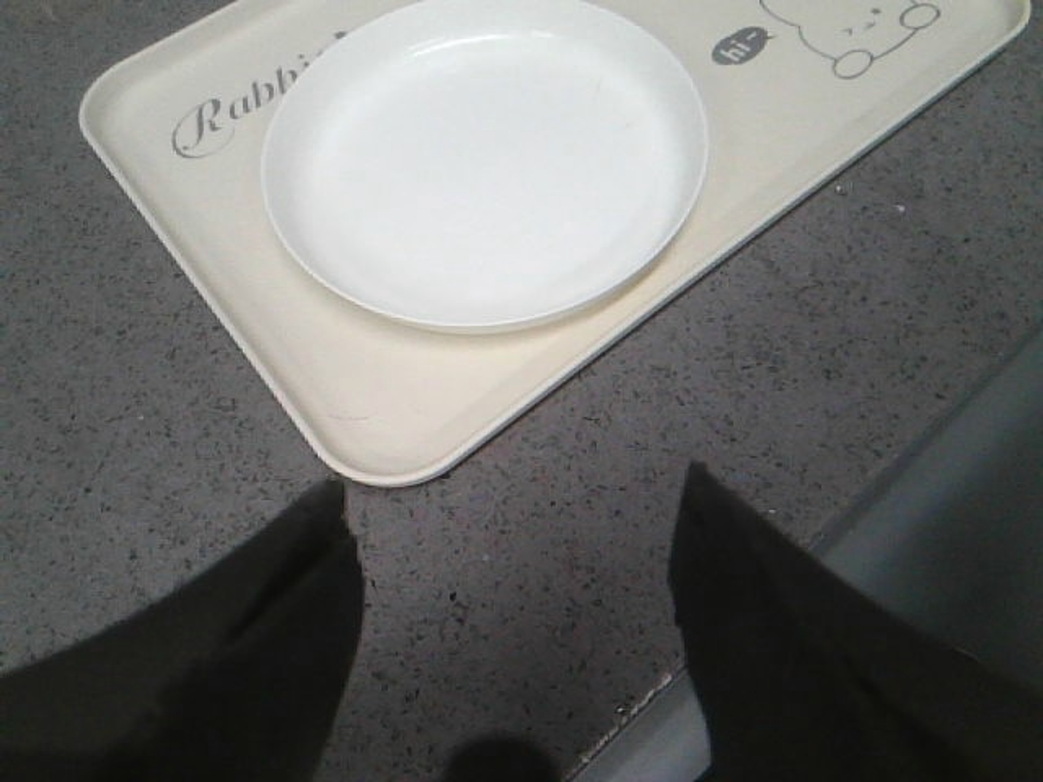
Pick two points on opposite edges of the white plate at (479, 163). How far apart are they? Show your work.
Physical size ≈ 18.1 cm
Edges: (263, 165), (704, 165)
Size in pixels = 704 - 263 = 441 px
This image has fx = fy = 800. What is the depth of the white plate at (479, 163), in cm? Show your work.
Depth = focal length · physical size / size in pixels = 800 · 18.1 / 441 = 32.8 cm
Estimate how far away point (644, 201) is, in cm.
32.9
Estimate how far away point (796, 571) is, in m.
0.09
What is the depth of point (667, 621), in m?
0.25
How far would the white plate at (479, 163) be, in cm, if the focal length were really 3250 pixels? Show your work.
Depth = focal length · physical size / size in pixels = 3250 · 18.1 / 441 = 133.4 cm
